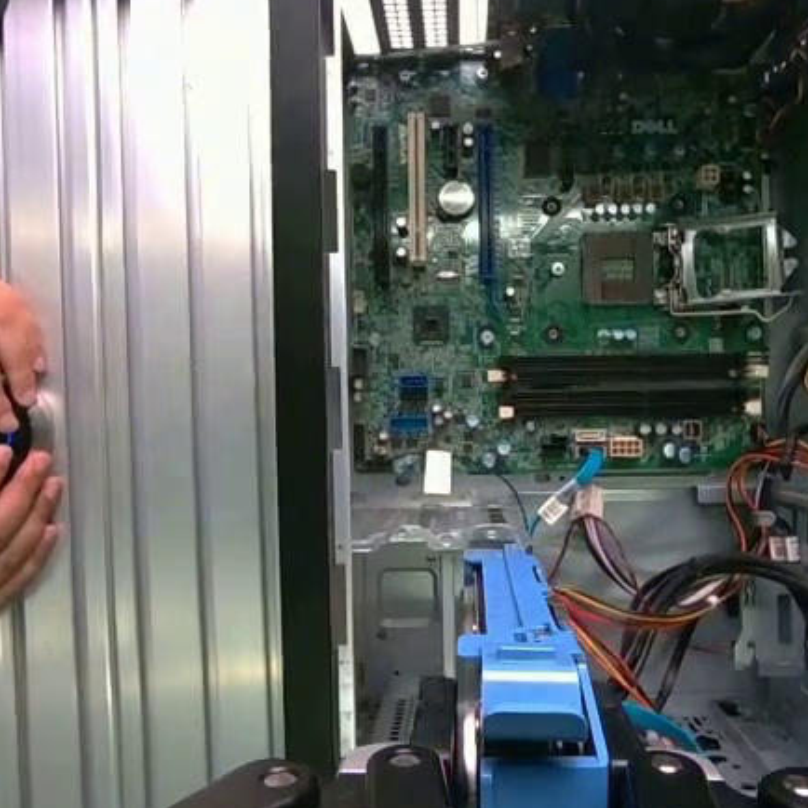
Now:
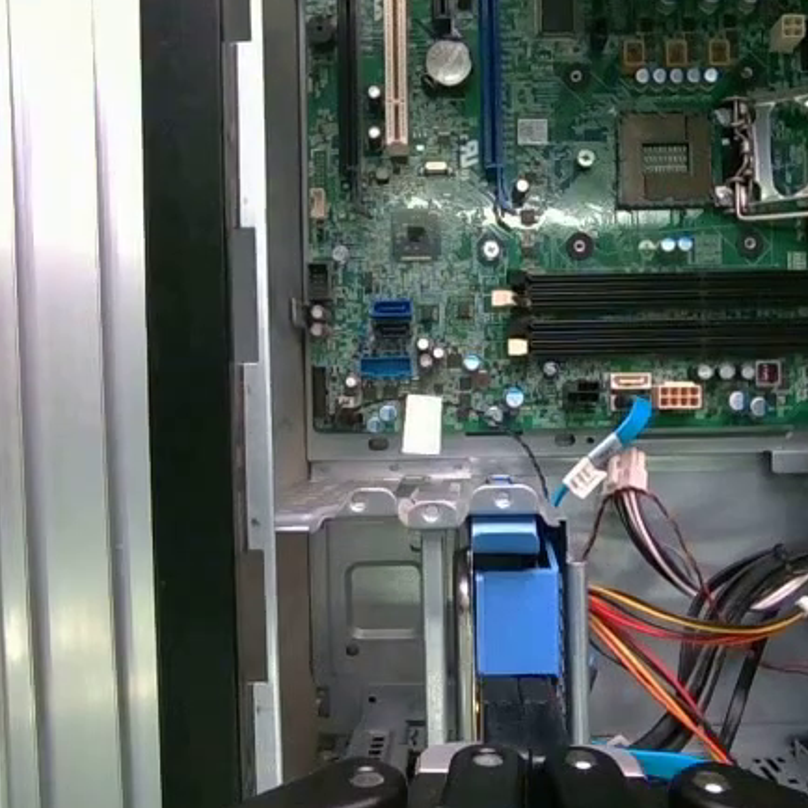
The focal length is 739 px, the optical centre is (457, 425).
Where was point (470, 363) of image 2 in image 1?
[471, 422]
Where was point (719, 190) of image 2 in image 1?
[657, 293]
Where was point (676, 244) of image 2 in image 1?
[625, 334]
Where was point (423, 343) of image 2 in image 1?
[436, 407]
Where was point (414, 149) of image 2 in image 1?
[430, 261]
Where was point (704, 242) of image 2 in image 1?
[646, 332]
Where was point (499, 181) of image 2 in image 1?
[494, 287]
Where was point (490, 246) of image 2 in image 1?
[487, 334]
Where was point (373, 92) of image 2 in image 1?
[399, 219]
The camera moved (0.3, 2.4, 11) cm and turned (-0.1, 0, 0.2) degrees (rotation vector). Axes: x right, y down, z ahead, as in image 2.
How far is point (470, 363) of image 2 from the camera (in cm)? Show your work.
Match in image 1: (471, 422)
Lens distortion: small
With the camera's turn undone = (471, 422) rotated by (0.1, 0, -0.2) degrees = (471, 421)
Shift in y = 421 - 363 = 58 px
Pixels from centre = 421 - 425 = -4 px
Depth = (focal length * move down - pixels from centre * move ahead) / shift = (739 * 2.4 - (-4) * 11) / 58 = (1773.6 - (-44)) / 58 = 1817.6 / 58 = 31.3 cm
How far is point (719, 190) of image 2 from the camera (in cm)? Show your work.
Match in image 1: (657, 293)
Lens distortion: small
With the camera's turn undone = (657, 293) rotated by (0.1, 0, -0.2) degrees = (657, 291)
Shift in y = 291 - 190 = 101 px
Pixels from centre = 291 - 425 = -134 px
Depth = (focal length * move down - pixels from centre * move ahead) / shift = (739 * 2.4 - (-134) * 11) / 101 = (1773.6 - (-1474)) / 101 = 3247.6 / 101 = 32.2 cm
